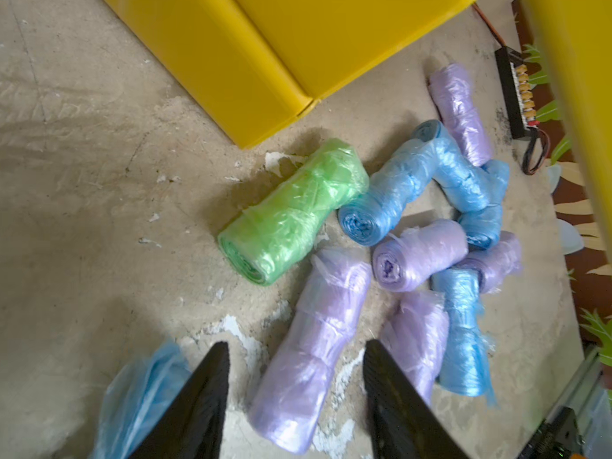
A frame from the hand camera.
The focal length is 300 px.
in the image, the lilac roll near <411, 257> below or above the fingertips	above
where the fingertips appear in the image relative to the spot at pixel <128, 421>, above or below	above
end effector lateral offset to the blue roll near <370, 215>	0.048 m right
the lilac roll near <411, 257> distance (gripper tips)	0.152 m
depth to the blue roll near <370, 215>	0.206 m
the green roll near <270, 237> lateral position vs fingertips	0.016 m left
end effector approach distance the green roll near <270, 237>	0.066 m
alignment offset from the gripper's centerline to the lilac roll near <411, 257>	0.083 m right, 0.055 m down
